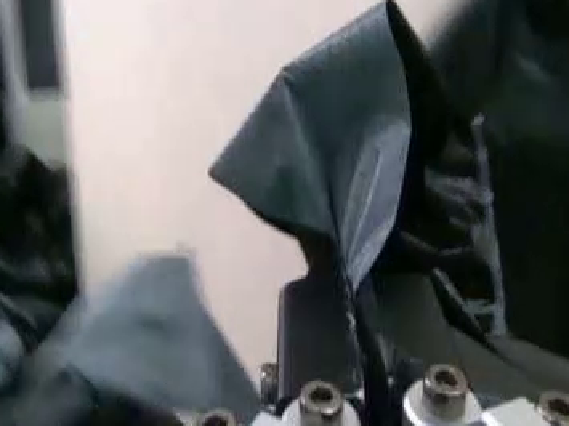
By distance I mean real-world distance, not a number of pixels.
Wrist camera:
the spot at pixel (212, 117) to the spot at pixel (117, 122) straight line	0.157 metres.
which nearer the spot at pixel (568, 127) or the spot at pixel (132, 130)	The spot at pixel (568, 127).
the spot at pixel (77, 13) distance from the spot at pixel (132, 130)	0.145 metres.
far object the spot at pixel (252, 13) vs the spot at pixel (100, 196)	The spot at pixel (100, 196).
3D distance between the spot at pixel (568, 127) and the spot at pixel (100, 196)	0.564 metres.
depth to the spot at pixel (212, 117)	0.580 metres.
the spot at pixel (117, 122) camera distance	0.667 metres.
